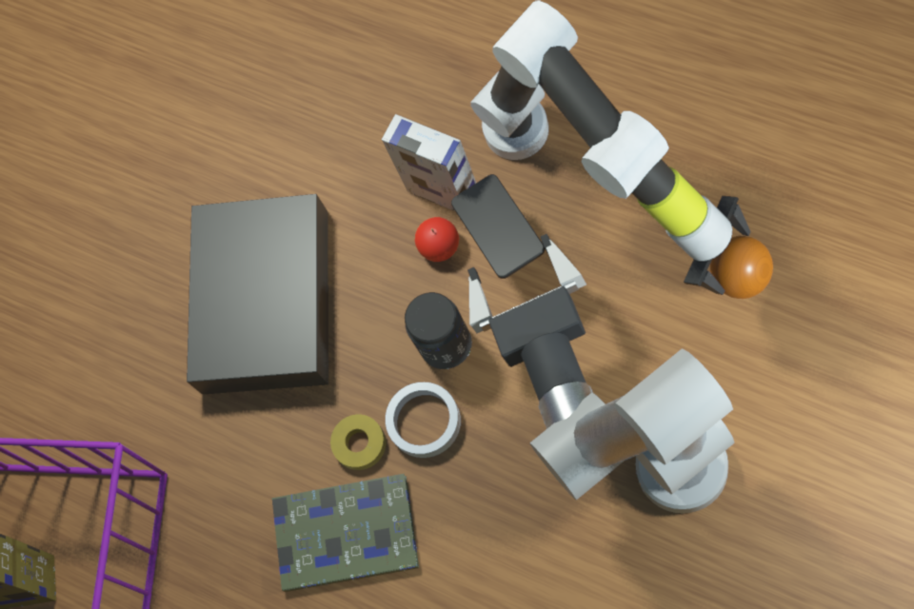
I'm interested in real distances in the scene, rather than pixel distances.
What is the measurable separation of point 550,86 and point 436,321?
14.04 inches

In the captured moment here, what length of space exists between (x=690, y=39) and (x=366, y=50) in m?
0.470

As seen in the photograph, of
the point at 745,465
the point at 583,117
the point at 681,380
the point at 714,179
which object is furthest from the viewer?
the point at 714,179

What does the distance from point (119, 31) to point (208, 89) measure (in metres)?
0.182

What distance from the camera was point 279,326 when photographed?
204.7 cm

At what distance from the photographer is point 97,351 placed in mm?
2152

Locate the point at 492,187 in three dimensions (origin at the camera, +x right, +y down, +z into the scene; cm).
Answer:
(4.7, -15.4, 202.2)

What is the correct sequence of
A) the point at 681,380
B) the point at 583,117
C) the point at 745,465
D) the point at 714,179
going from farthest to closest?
the point at 714,179 → the point at 745,465 → the point at 583,117 → the point at 681,380

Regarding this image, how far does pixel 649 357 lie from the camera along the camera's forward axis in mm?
2019

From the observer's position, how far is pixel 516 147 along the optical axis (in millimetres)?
2110

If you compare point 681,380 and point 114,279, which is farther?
point 114,279

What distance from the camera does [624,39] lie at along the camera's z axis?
2.175 metres

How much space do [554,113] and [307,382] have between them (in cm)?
51.4

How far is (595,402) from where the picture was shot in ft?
5.906

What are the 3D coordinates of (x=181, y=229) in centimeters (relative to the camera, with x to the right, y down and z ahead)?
(-39.5, -10.7, 219.2)

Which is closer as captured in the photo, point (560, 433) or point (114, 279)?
point (560, 433)

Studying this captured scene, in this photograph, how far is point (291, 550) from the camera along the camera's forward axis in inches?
78.66

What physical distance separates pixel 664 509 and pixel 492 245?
1.327 ft

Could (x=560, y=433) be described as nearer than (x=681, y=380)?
No

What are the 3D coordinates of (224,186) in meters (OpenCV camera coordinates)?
(-0.336, -0.170, 2.203)

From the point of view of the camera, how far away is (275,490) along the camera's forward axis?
80.46 inches

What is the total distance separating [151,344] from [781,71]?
0.956m

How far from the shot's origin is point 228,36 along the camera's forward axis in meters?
2.283
